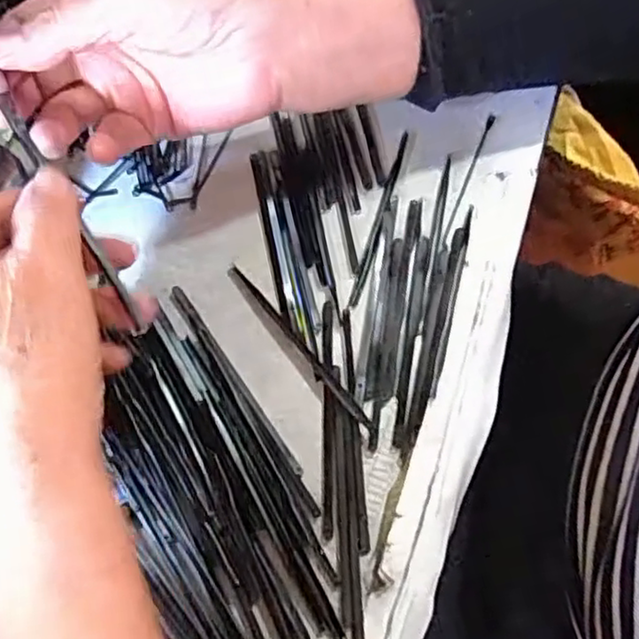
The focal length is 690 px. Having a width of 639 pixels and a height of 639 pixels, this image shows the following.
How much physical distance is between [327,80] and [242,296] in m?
0.099

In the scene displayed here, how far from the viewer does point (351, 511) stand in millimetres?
259

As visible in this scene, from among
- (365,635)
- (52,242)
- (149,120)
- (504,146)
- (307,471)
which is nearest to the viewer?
(52,242)

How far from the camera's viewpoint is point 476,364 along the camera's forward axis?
284 millimetres

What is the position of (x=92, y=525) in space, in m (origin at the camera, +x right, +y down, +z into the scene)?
(-0.056, 0.051, 0.167)

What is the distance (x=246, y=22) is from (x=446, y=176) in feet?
0.392

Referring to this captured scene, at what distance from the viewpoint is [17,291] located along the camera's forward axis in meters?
0.186

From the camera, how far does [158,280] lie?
0.304 meters

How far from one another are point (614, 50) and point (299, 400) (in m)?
0.227

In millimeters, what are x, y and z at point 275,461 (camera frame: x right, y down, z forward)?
(-17, 56, 266)

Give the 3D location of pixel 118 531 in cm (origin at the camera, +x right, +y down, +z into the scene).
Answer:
(-5.1, 5.4, 17.0)

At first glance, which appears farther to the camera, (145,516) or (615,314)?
(615,314)

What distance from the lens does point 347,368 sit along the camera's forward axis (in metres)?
0.285

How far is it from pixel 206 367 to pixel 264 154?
113 millimetres

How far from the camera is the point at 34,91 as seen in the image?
0.289 meters

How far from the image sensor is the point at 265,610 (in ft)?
0.798

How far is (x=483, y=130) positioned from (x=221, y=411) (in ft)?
0.632

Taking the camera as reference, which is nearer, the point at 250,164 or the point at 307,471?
the point at 307,471

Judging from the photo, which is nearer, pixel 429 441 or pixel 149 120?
pixel 429 441

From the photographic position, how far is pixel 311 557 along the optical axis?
9.89 inches

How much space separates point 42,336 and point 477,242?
0.201 metres

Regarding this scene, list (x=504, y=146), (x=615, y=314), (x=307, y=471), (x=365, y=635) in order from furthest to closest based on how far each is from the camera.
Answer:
(x=615, y=314) → (x=504, y=146) → (x=307, y=471) → (x=365, y=635)

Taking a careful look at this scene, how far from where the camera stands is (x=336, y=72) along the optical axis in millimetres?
295
